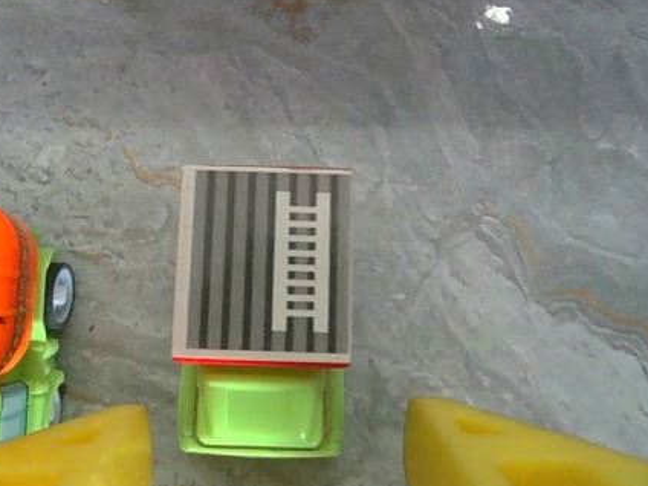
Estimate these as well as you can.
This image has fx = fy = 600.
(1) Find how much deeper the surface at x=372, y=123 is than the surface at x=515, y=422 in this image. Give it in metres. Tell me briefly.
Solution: Looks like 0.044 m.
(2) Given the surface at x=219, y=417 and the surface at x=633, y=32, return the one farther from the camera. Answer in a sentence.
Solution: The surface at x=633, y=32 is deeper.
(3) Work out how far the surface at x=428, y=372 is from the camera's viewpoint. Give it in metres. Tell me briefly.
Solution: 0.123 m.
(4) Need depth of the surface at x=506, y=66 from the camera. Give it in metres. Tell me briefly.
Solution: 0.133 m.
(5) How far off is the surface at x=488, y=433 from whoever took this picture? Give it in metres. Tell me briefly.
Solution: 0.082 m, roughly.
